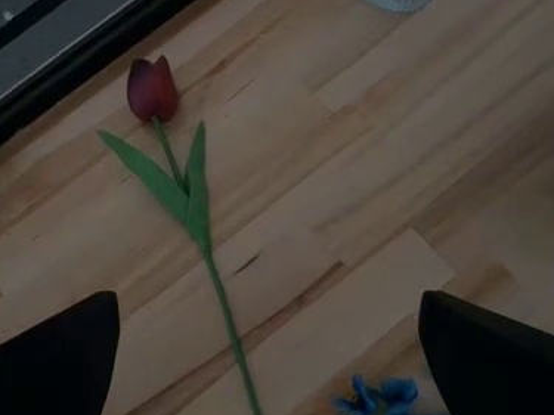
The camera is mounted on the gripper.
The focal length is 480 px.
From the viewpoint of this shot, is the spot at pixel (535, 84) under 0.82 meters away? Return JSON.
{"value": true}

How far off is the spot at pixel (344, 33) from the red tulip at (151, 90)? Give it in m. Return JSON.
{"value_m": 0.156}

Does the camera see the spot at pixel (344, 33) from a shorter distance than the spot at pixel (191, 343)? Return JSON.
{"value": false}

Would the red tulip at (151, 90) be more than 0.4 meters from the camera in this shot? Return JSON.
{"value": false}

